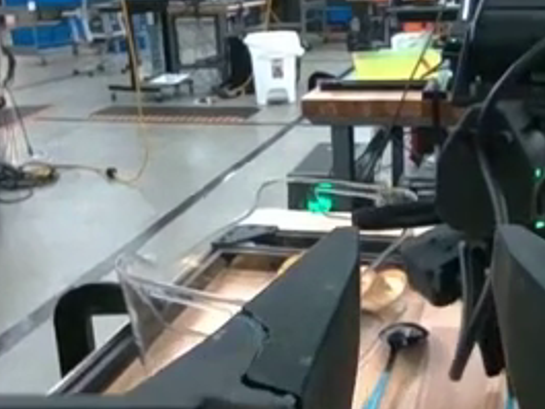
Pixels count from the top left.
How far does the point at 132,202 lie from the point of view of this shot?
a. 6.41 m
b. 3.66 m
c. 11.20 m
b
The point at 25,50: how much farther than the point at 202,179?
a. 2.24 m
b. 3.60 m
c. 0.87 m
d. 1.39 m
a
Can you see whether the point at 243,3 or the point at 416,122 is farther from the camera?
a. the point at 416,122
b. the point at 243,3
b
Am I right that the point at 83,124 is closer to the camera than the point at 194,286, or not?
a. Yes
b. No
b
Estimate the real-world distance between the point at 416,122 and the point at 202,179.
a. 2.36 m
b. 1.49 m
a
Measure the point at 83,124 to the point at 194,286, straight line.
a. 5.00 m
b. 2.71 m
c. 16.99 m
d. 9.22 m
a
